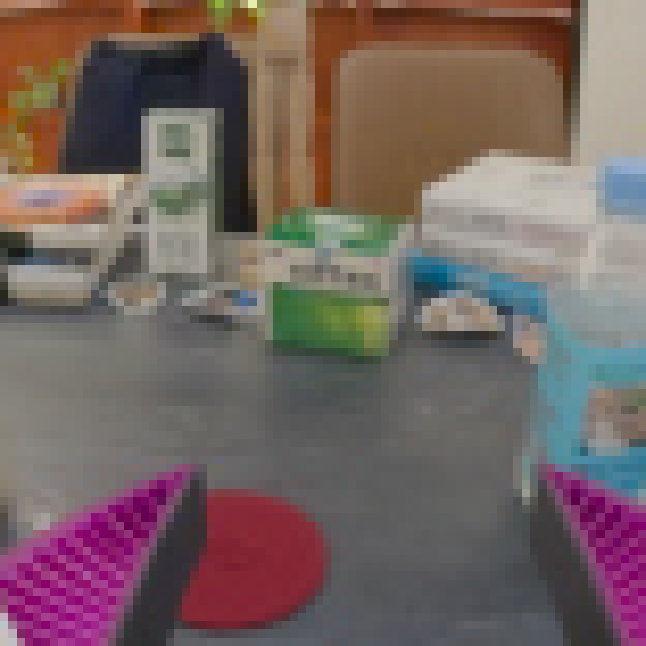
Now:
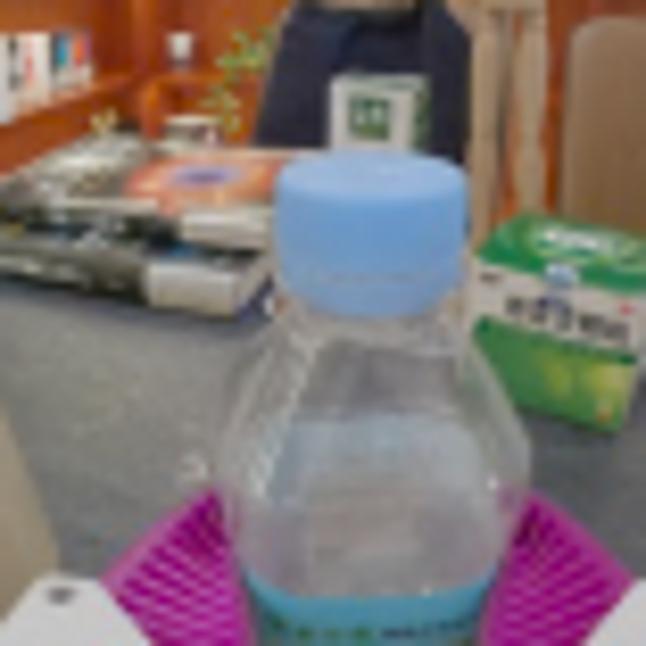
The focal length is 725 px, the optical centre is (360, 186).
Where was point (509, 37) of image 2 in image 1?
[281, 75]
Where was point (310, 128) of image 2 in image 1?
[122, 155]
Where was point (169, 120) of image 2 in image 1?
out of view
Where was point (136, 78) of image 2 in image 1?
out of view
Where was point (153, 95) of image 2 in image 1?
out of view
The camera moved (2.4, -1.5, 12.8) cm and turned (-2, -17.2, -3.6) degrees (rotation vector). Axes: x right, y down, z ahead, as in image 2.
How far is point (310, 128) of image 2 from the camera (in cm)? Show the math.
Match in image 1: (122, 155)
Lens distortion: too large to triangulate
Estimated depth ≈ 107.6 cm
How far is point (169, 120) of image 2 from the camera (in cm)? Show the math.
Match in image 1: out of view, so can't triangulate
Estimated depth ≈ 275.7 cm
